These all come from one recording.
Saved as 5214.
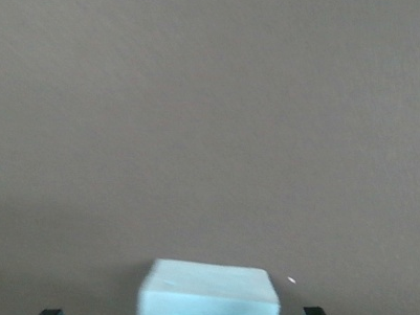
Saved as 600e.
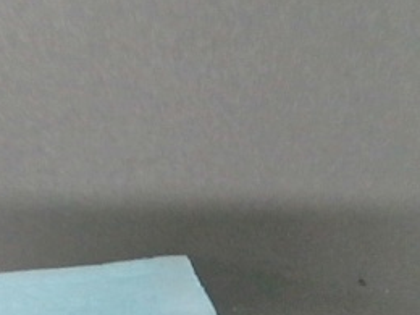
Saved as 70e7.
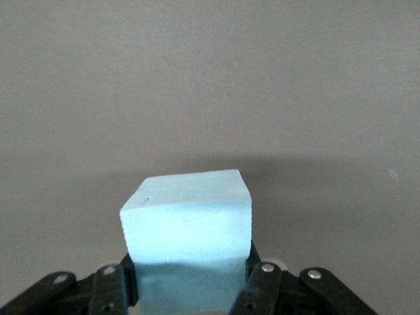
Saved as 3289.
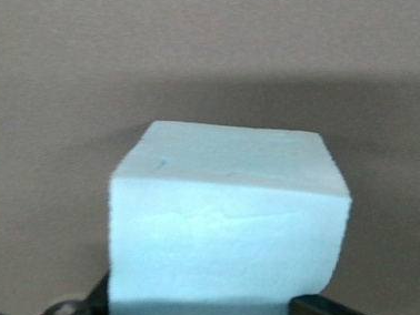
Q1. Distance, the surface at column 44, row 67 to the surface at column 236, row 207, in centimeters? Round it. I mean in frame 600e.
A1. 6 cm

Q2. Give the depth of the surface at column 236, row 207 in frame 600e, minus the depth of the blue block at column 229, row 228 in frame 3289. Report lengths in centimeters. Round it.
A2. 7 cm

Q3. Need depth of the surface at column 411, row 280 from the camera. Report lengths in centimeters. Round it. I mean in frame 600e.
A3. 19 cm

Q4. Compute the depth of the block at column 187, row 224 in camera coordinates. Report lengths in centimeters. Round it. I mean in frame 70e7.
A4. 12 cm

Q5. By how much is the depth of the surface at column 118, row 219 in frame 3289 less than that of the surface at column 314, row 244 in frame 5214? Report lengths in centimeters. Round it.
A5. 12 cm

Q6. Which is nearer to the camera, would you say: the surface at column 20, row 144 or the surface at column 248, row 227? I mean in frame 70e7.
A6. The surface at column 248, row 227

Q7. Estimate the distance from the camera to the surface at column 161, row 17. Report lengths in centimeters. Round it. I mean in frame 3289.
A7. 15 cm

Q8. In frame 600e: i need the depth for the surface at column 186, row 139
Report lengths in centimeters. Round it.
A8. 17 cm

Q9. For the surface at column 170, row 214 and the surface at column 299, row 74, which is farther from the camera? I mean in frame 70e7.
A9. The surface at column 299, row 74

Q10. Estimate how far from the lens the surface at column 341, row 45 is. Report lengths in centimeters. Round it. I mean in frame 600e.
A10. 18 cm

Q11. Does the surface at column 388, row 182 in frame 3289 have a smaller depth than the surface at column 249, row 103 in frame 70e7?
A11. Yes

